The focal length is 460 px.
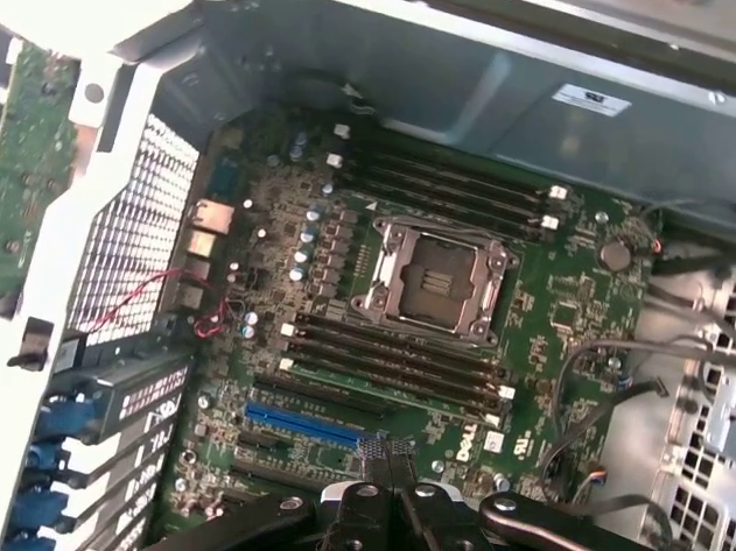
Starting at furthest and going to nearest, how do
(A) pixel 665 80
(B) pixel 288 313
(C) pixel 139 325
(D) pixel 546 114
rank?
(B) pixel 288 313, (C) pixel 139 325, (D) pixel 546 114, (A) pixel 665 80

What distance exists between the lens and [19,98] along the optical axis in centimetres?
25.1

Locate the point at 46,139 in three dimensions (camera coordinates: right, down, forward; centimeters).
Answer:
(-19.7, -8.3, 27.7)

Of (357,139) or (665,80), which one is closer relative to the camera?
(665,80)

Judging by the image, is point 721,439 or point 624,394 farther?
point 624,394

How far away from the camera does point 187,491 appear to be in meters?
0.31

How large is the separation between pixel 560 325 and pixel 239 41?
0.26 meters

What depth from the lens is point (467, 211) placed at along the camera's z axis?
315mm

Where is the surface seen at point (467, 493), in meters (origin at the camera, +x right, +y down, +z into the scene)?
(0.068, 0.149, 0.312)

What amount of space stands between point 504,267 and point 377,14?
0.625 feet

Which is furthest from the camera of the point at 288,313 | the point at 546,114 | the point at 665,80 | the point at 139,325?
the point at 288,313

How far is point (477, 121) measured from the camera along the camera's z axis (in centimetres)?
26.6

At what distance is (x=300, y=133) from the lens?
0.31 meters

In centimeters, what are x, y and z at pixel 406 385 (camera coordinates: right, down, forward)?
(2.6, 7.4, 31.1)

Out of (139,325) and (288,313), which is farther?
(288,313)

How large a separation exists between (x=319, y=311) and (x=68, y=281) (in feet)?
0.56

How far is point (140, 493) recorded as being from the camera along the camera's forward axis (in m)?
0.28

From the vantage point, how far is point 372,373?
0.31m

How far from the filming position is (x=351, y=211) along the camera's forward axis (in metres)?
0.31

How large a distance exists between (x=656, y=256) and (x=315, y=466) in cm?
28.2

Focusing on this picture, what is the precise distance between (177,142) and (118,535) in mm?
226

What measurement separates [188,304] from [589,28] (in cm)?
26.0

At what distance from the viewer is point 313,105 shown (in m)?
0.31
